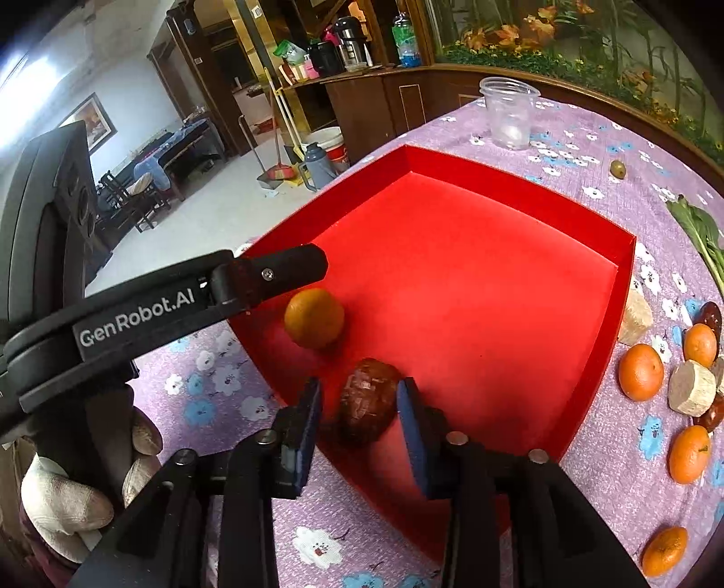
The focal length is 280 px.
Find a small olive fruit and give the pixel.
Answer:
(618,168)

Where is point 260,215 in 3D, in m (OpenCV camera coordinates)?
(-0.684, -0.676, 1.788)

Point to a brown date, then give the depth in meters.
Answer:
(365, 407), 0.123 meters

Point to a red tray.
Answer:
[625, 253]

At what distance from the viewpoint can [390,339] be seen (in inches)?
6.50

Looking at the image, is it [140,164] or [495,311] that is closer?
[495,311]

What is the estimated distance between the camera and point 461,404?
0.132m

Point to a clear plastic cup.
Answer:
(510, 113)

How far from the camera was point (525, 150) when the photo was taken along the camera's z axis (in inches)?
10.25

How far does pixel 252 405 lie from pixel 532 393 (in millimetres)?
166

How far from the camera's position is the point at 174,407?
167 millimetres

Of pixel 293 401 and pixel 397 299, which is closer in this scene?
pixel 293 401

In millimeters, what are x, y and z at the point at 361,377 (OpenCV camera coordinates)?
(2, 31, 130)

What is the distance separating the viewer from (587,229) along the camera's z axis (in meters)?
0.153

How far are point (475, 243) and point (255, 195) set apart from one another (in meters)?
2.251

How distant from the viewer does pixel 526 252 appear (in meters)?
0.175

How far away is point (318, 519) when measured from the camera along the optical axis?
11.5 cm

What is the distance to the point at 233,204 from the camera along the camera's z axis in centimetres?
205.4

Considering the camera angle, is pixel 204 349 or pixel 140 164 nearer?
pixel 204 349

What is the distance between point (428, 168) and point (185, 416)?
304mm

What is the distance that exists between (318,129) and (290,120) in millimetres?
229

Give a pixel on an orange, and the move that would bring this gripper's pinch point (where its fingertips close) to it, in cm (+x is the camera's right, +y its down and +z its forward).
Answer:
(313, 318), offset (-2.5, -3.3, 2.0)
